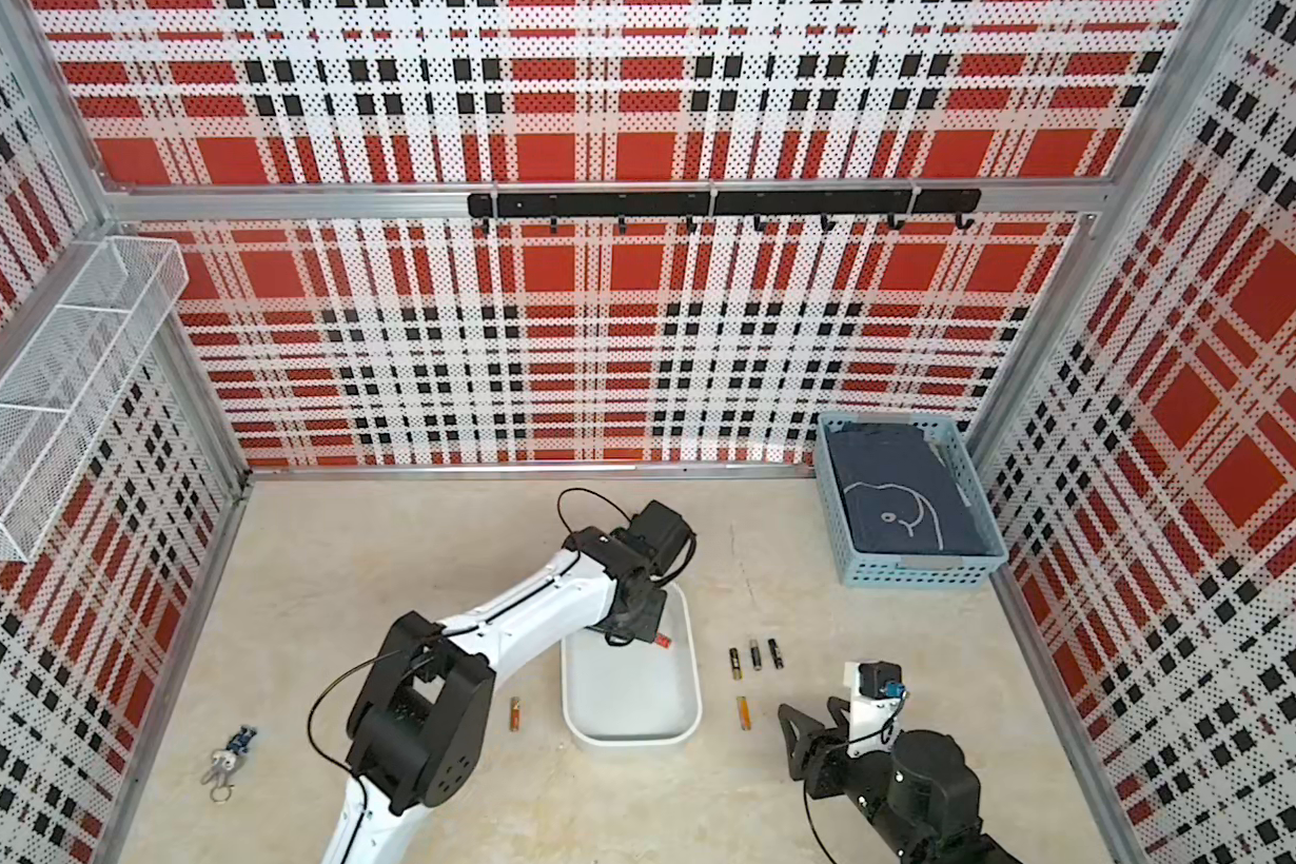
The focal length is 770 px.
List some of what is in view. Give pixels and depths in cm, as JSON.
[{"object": "dark blue cloth in basket", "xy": [899, 494], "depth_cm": 108.5}, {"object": "black hook rail", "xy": [964, 202], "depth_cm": 90.3}]
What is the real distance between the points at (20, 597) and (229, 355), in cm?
46.6
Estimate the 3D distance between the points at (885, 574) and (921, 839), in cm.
49.4
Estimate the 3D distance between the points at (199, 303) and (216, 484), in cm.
30.6
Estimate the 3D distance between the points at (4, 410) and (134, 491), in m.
0.291
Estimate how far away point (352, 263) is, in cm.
100.1
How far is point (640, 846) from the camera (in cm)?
86.5
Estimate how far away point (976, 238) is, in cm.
97.7
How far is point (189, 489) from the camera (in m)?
1.160
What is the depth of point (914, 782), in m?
0.635
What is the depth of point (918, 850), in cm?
66.2
